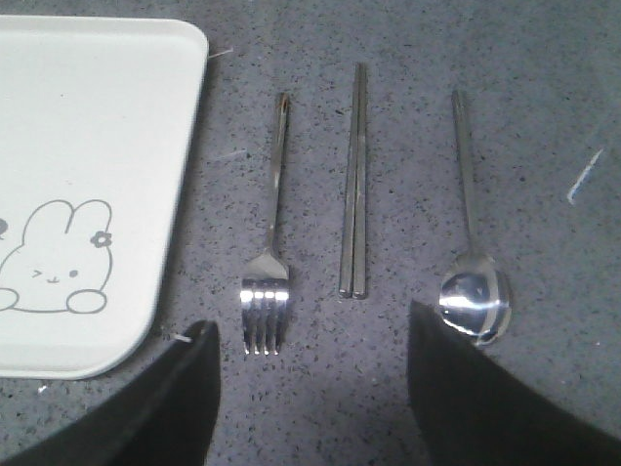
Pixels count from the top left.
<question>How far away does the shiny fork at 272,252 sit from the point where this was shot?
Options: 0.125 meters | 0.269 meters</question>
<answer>0.269 meters</answer>
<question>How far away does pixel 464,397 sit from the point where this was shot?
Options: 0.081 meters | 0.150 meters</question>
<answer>0.081 meters</answer>
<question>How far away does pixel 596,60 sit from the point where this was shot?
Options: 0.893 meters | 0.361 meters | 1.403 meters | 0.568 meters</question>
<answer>0.361 meters</answer>
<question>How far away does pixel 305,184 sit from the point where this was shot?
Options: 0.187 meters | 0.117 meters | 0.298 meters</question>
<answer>0.298 meters</answer>
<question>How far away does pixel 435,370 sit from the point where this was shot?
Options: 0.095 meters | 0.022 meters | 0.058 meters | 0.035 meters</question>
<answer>0.095 meters</answer>
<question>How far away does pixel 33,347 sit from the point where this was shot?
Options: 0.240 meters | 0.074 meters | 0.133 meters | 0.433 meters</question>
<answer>0.240 meters</answer>
